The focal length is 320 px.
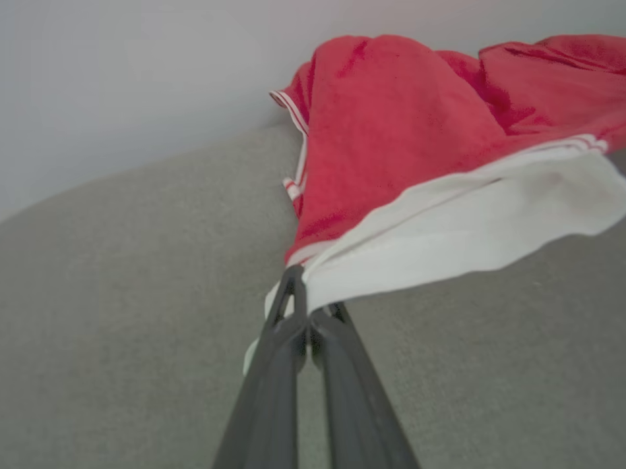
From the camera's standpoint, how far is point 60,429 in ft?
0.71

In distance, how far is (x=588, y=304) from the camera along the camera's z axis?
207 millimetres

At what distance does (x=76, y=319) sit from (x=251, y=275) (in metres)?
0.15

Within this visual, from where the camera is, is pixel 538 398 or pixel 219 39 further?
pixel 219 39

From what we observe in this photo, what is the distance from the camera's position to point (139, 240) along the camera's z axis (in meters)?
0.28

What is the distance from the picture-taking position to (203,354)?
0.739 feet

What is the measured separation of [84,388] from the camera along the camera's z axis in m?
0.23

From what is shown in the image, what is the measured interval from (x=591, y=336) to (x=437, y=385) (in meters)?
0.10

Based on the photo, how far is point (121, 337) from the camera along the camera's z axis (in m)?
0.24

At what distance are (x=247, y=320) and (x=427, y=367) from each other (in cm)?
12.2

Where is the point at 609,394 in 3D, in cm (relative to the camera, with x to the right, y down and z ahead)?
(17.0, 9.2, 18.2)

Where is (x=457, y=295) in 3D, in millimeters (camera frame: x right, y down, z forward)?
(97, 41, 220)

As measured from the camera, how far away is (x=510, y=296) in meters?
0.22

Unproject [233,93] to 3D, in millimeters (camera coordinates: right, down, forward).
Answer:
(-95, -168, 380)

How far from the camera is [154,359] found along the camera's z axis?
9.04 inches

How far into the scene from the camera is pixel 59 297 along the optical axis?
27.1cm

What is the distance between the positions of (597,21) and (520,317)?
0.40 metres

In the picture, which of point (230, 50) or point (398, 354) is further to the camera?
point (230, 50)

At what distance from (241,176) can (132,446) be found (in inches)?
8.65

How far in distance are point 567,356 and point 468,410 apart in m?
0.07

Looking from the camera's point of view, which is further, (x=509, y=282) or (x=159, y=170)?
(x=159, y=170)
